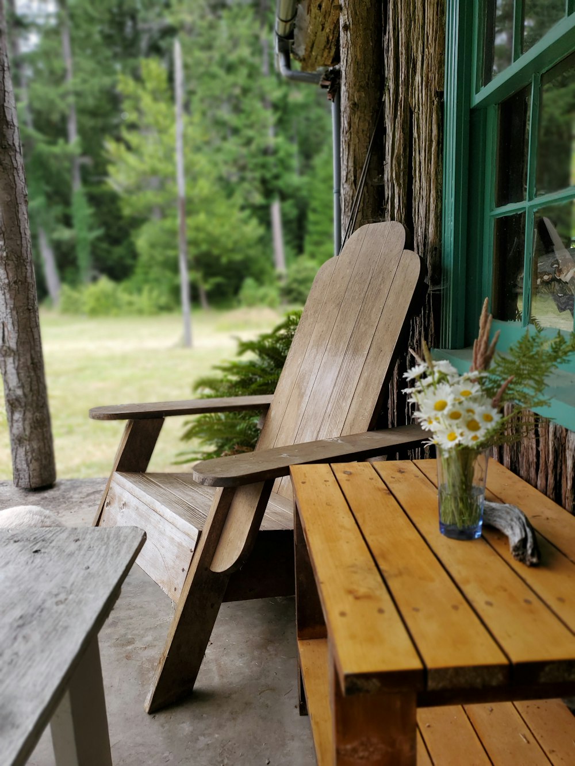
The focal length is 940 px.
(1) Range to the driftwood piece? (in metres)
Solution: Around 1.39 meters
(2) Range to the glass vase? (in metres)
Solution: Around 1.40 meters
(3) Range to the table plank at (422,588)? (in metres)
Solution: Around 1.29 meters
(4) Range to the metal pipe at (337,168)? (in metres)
Solution: Around 3.13 meters
(5) Range to the spot at (387,353)? (in metres)
Solution: Around 2.06 meters
(6) Range to the spot at (406,88)? (in metres)
Solution: Around 2.27 meters
(7) Find the real distance, not the image one, between the driftwood piece at (514,531) and the metal pipe at (337,168). (in metres)
Solution: Around 1.98 meters
(8) i need the depth for the spot at (510,622)
(in metres)
Solution: Around 1.23 meters
